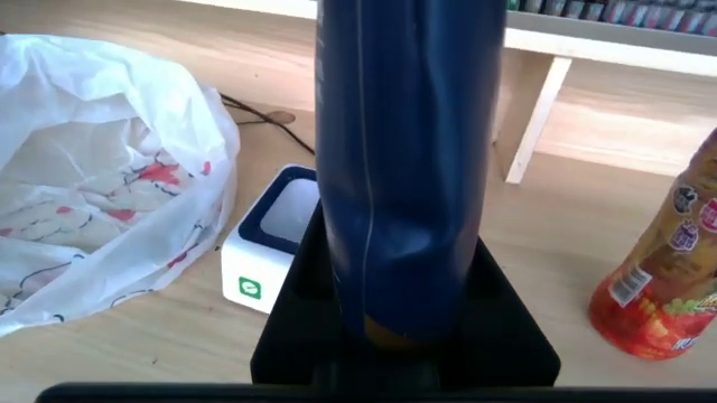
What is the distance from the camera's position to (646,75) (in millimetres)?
429

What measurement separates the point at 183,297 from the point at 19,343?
10.0 centimetres

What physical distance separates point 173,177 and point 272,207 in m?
0.184

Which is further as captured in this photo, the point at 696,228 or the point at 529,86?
the point at 529,86

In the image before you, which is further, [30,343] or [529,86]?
[529,86]

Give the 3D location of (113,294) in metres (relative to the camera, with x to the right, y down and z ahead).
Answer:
(-0.171, 0.065, 0.261)

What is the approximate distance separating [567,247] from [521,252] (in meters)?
0.052

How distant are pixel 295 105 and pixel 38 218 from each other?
35.4 centimetres

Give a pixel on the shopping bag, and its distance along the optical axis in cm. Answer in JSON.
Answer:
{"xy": [101, 191], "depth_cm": 37.4}

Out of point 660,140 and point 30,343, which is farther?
point 660,140

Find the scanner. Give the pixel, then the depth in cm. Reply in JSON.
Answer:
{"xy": [275, 252], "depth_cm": 25.4}

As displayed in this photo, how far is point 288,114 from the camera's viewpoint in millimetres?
569

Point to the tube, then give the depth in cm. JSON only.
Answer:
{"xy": [404, 168], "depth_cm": 5.2}

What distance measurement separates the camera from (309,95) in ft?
1.847

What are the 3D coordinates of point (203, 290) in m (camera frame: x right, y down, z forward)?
(-0.120, 0.069, 0.292)

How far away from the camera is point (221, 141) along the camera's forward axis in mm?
375

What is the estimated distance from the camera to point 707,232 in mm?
219

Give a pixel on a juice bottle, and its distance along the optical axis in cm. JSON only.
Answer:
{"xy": [661, 279], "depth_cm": 24.8}

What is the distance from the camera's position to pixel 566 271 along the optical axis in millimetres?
341

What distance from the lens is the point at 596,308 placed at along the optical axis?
0.295m

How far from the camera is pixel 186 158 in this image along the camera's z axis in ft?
1.325
